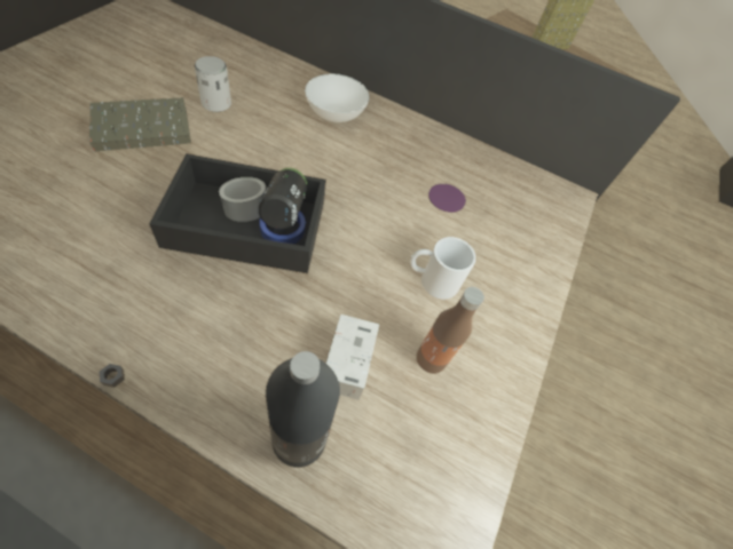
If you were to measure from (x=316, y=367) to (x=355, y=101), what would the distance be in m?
0.94

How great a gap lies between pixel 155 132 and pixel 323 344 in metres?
0.65

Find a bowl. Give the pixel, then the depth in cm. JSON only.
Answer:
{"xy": [337, 97], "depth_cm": 121.0}

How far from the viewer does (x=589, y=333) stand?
1716 millimetres

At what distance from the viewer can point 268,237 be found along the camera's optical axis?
898 millimetres

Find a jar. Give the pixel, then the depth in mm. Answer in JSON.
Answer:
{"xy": [283, 199], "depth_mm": 796}

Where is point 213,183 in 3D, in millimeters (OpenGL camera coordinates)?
(-340, 203, -972)

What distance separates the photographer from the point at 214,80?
104.7 centimetres

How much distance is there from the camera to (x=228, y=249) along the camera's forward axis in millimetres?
848

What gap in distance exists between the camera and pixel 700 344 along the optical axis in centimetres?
176.4

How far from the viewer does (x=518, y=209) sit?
1082mm

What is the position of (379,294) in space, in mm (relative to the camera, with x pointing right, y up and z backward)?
(27, -41, -884)

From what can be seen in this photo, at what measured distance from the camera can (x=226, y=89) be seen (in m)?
1.09

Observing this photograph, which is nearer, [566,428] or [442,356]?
[442,356]

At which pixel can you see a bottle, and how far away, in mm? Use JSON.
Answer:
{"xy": [449, 333], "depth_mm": 685}

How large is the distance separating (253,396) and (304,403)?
0.965ft

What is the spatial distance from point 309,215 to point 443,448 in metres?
0.55

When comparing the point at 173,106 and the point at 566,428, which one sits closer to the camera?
the point at 173,106

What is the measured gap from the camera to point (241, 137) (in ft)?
3.55
